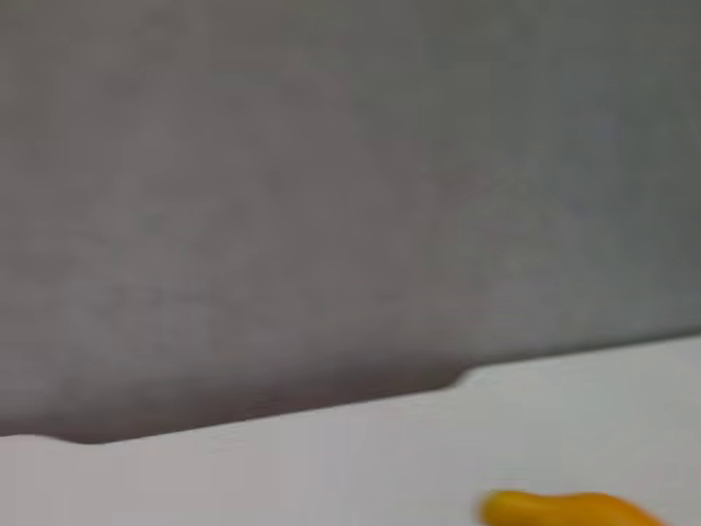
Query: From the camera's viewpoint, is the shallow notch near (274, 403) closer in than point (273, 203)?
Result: No
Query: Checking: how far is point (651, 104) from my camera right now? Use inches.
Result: Point (651, 104) sits about 23.6in away.
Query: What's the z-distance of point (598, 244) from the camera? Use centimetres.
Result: I'd estimate 66.1cm.
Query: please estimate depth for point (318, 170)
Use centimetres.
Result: 52.5cm.
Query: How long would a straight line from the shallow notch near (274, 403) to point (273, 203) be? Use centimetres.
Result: Just about 20.1cm.
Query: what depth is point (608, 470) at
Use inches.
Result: The camera is 21.7in from point (608, 470).
